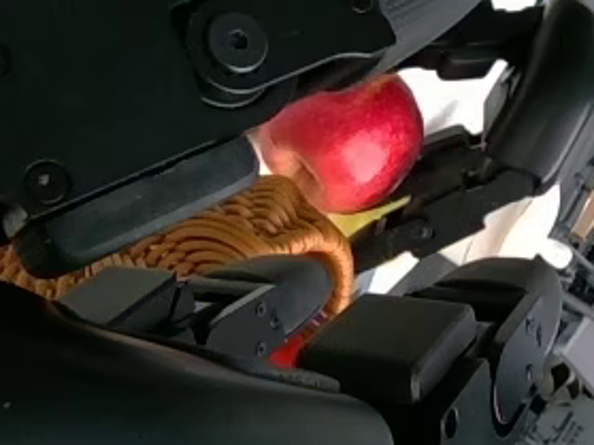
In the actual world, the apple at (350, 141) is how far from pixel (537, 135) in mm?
81 mm
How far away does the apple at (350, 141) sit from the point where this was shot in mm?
365 mm
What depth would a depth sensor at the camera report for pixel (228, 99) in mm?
83 mm
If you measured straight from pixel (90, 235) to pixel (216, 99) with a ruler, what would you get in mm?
17 mm
